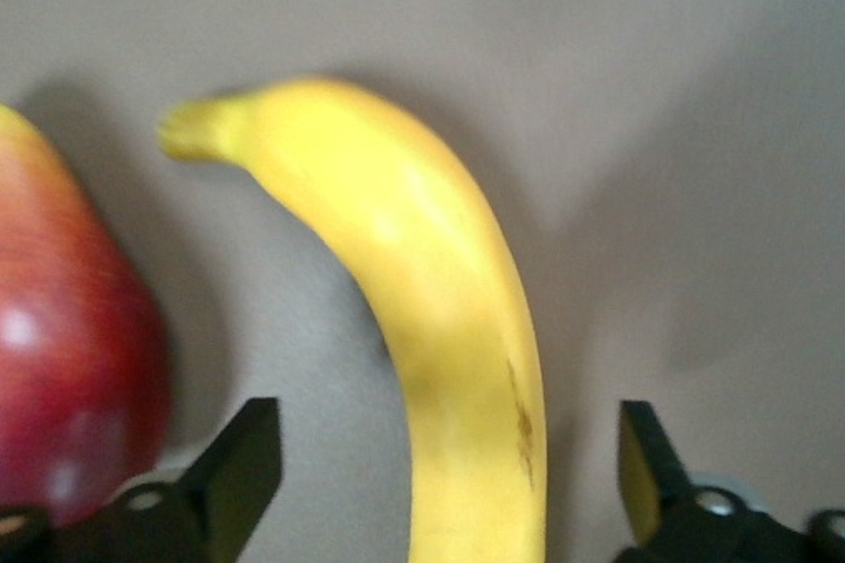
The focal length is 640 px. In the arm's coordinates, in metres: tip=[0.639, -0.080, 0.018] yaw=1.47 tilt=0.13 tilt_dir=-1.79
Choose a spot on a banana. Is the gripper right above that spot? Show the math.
Banana: at (345, 158)
Spot straight below the gripper: (448, 441)
Offset right in the image ≈ -0.020 m
Offset up in the image ≈ 0.073 m
Image right, in the arm's axes = (cos(yaw), sin(yaw)) = (cos(1.47), sin(1.47)) = (0.101, 0.995)
Image up, in the arm's axes = (-sin(yaw), cos(yaw)) = (-0.995, 0.101)
Move = offset right * image right + offset up * image up = -0.020 * (0.101, 0.995) + 0.073 * (-0.995, 0.101) = (-0.075, -0.013) m
New position = tip + move = (0.639, -0.080) + (-0.075, -0.013) = (0.564, -0.093) m
Length of the move = sqrt((-0.075)^2 + (-0.013)^2) = 0.076 m
Lined up (within 0.02 m)? 0.076 >= 0.02, so no
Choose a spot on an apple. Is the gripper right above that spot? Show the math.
Apple: at (62, 361)
Spot straight below the gripper: (448, 441)
Offset right in the image ≈ -0.090 m
Offset up in the image ≈ 0.026 m
Image right, in the arm's axes = (cos(yaw), sin(yaw)) = (cos(1.47), sin(1.47)) = (0.101, 0.995)
Image up, in the arm's axes = (-sin(yaw), cos(yaw)) = (-0.995, 0.101)
Move = offset right * image right + offset up * image up = -0.090 * (0.101, 0.995) + 0.026 * (-0.995, 0.101) = (-0.035, -0.087) m
New position = tip + move = (0.639, -0.080) + (-0.035, -0.087) = (0.604, -0.167) m
Length of the move = sqrt((-0.035)^2 + (-0.087)^2) = 0.094 m
Lined up (within 0.02 m)? 0.094 >= 0.02, so no
